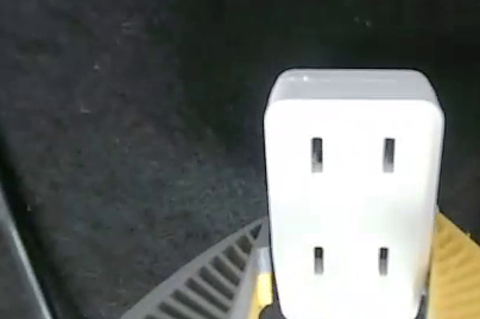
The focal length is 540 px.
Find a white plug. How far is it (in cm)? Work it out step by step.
Location: (353, 136)
Edge pixels: (269, 202), (435, 202)
Apparent size = 435 − 269 = 166 px
Actual size ≈ 3.2 cm
Depth = focal length × actual size ÷ apparent size = 540 × 3.2 ÷ 166 = 10.4 cm
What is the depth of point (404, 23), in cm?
11.7
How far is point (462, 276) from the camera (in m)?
0.10
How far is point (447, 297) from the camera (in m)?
0.10
